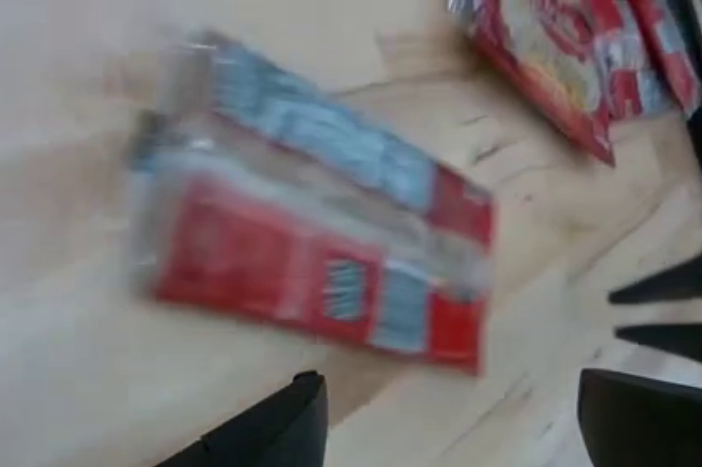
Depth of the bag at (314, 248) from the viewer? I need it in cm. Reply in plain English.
Looking through the camera, the bag at (314, 248) is about 22.3 cm away.
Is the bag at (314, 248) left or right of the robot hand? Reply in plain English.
In this image, the bag at (314, 248) sits on the gripper's left.
